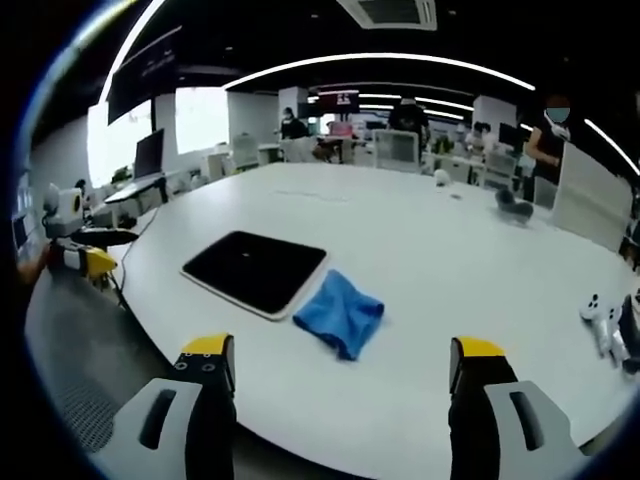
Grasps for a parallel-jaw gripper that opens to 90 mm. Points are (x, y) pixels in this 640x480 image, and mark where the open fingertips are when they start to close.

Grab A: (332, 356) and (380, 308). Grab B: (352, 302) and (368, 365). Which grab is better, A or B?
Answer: A

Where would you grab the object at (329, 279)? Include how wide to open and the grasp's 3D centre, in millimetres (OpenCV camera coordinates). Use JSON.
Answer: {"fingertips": [[323, 349], [386, 312]], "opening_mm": 89, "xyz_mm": [27, 95, 220]}

